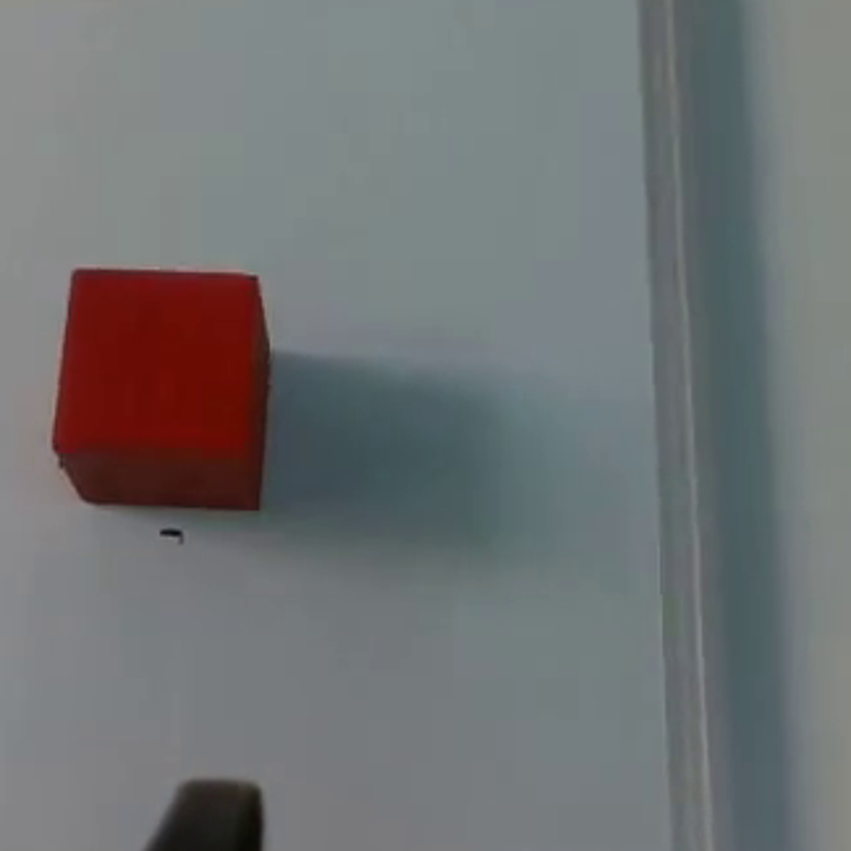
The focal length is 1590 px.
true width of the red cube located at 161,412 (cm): 5.1
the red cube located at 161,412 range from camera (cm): 39.4
